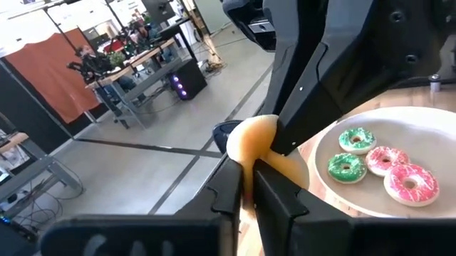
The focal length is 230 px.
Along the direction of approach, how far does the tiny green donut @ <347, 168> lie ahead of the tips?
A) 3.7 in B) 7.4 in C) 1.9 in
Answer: B)
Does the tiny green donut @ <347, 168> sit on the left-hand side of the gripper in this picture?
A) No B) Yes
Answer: A)
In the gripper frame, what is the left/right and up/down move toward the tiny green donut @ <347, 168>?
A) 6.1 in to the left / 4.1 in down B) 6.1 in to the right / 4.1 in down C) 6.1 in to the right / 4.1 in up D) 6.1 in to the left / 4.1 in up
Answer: B)
